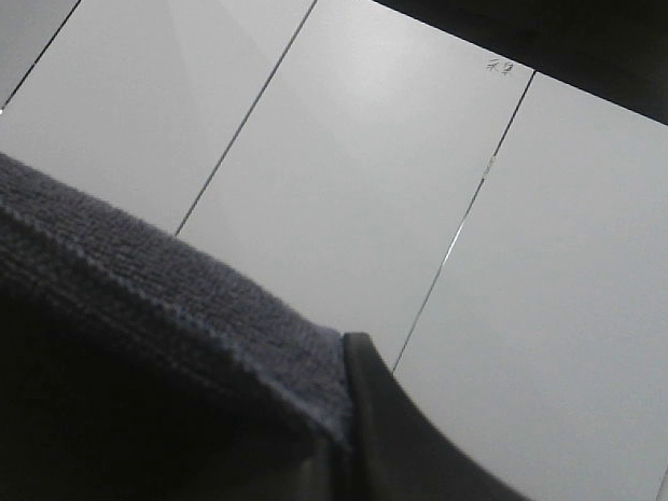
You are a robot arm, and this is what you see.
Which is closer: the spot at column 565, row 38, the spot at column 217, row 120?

spot at column 217, row 120

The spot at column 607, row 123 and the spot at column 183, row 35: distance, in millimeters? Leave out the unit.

672

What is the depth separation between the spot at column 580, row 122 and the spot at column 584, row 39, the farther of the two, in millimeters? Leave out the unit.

1809

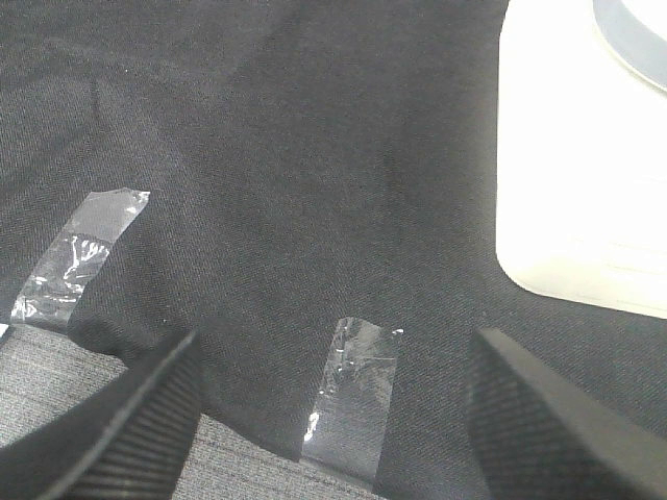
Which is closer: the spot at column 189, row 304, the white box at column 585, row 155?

white box at column 585, row 155

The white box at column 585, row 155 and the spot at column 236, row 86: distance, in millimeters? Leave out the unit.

305

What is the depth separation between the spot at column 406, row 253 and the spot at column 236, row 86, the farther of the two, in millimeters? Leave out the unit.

81

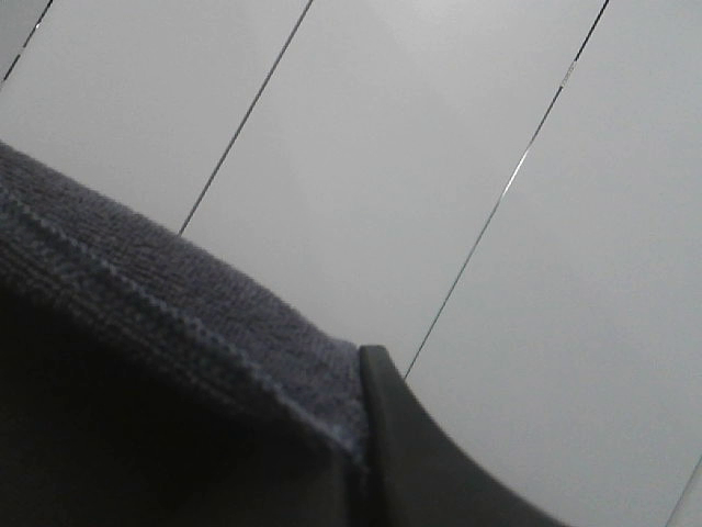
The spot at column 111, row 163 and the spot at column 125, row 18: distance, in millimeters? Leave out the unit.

221

